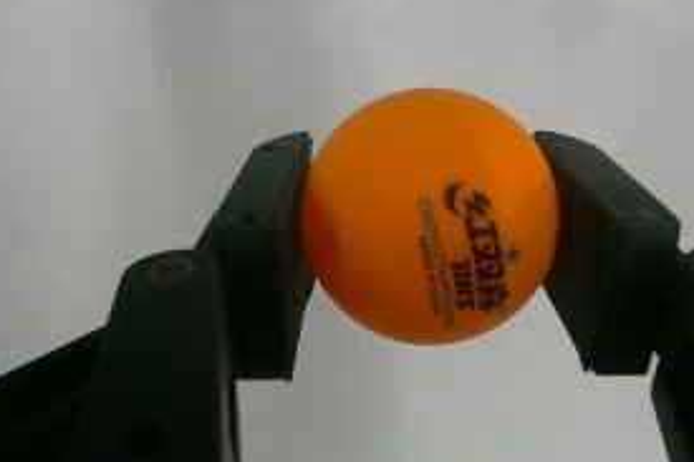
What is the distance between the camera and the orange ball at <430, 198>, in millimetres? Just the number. 81
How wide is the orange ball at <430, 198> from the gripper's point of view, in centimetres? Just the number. 4.0
